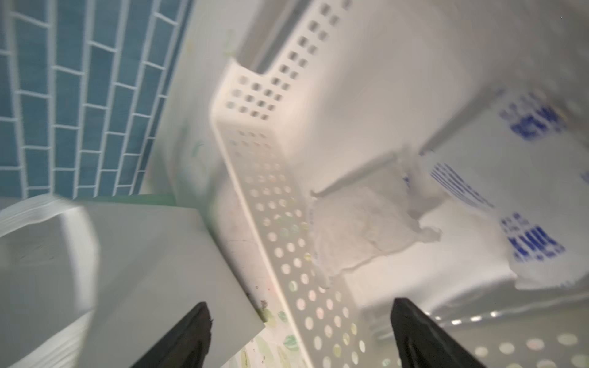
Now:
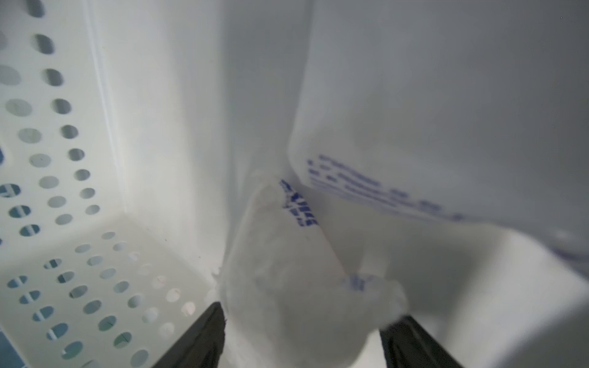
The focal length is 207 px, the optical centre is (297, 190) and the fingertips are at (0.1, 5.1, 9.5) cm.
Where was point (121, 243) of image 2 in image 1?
[268, 144]
